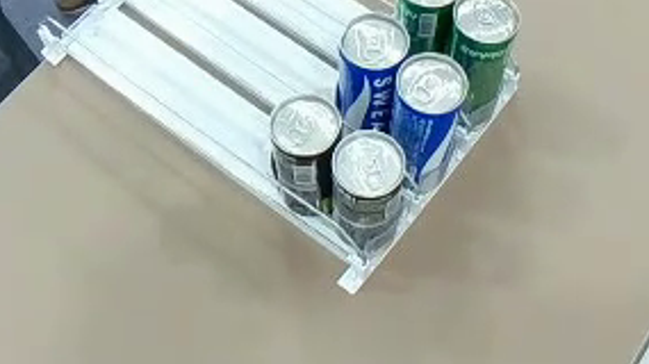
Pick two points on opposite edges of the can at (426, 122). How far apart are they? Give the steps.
True size ≈ 4.5 cm
Opposite edges: (395, 116), (455, 129)
Size in pixels = √((455 - 395)² + (129 - 116)²) = 61 px
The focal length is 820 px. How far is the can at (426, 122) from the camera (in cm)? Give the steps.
Distance = focal length · true size / size in pixels = 820 · 4.5 / 61 = 60.5 cm
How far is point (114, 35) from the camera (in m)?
0.753
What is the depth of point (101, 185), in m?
0.690
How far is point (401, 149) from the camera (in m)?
0.580
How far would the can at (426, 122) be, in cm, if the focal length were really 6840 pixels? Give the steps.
Distance = focal length · true size / size in pixels = 6840 · 4.5 / 61 = 504.6 cm
